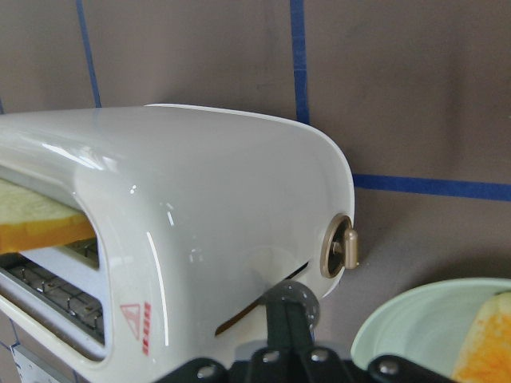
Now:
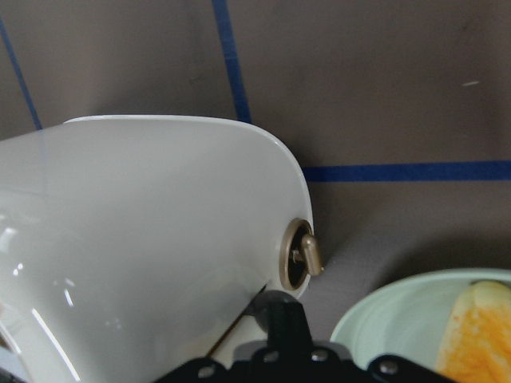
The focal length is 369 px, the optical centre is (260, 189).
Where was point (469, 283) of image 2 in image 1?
[494, 294]
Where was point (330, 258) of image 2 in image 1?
[365, 259]
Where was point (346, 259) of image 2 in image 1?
[379, 262]
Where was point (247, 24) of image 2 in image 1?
[321, 42]
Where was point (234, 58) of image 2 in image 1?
[303, 70]
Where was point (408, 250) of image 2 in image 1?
[440, 258]
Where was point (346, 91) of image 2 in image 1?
[403, 110]
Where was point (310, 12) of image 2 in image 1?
[380, 39]
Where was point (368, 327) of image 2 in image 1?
[393, 326]
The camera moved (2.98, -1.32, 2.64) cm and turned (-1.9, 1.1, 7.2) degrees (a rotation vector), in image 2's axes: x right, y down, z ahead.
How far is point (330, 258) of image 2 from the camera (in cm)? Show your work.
In image 1: (365, 259)
Lens distortion: small
Without the rotation = (365, 259) rotated by (1.9, -1.1, -7.2) degrees = (364, 233)
Disparity in x = 364 − 330 = 34 px
Pixels from centre = 364 − 260 = 104 px
Depth = (focal length × move right − pixels from centre × move ahead) / disparity = (369 × 2.98 − 104 × 2.64) / 34 = (1099.62 − 274.56) / 34 = 825.06 / 34 = 24.3 cm
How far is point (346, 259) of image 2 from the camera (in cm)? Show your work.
In image 1: (379, 262)
Lens distortion: small
Without the rotation = (379, 262) rotated by (1.9, -1.1, -7.2) degrees = (378, 234)
Disparity in x = 378 − 346 = 32 px
Pixels from centre = 378 − 260 = 118 px
Depth = (focal length × move right − pixels from centre × move ahead) / disparity = (369 × 2.98 − 118 × 2.64) / 32 = (1099.62 − 311.52) / 32 = 788.1 / 32 = 24.6 cm
